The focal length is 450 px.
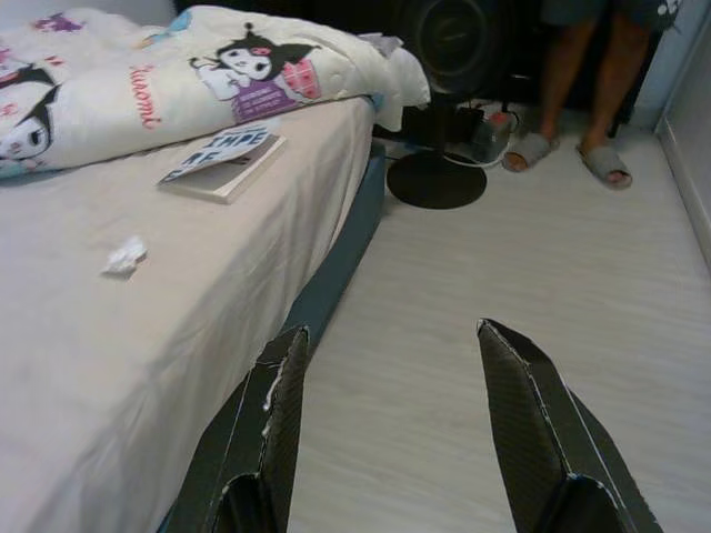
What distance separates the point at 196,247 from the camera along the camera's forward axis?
2.111 ft

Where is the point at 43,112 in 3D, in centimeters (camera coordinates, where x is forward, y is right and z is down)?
(75.1, -52.0, -25.4)

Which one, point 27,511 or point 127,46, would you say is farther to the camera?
point 127,46

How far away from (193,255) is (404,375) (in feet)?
1.709

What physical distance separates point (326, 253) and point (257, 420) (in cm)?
80.3

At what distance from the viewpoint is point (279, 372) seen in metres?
0.089

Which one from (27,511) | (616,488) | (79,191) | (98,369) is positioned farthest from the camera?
(79,191)

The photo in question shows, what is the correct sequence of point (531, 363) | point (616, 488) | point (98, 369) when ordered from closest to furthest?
point (616, 488) → point (531, 363) → point (98, 369)

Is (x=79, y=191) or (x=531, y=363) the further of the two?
(x=79, y=191)

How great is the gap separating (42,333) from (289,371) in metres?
0.580

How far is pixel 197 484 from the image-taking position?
6.7 cm

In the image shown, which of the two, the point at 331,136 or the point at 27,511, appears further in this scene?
the point at 331,136

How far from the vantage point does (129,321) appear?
0.552 metres

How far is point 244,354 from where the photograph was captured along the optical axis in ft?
2.190

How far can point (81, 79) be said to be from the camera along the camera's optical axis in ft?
2.619

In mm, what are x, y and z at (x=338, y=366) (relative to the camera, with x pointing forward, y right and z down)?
(981, -45, 216)

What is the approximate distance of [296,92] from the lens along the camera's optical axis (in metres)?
0.902

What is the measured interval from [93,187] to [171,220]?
0.191 meters

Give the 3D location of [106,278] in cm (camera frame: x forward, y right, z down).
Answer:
(60.4, -33.6, 1.6)

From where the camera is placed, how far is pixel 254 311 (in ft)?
2.204

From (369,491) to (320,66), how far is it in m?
0.811

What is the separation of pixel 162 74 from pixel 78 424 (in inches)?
25.30

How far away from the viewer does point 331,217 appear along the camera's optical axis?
2.874 ft
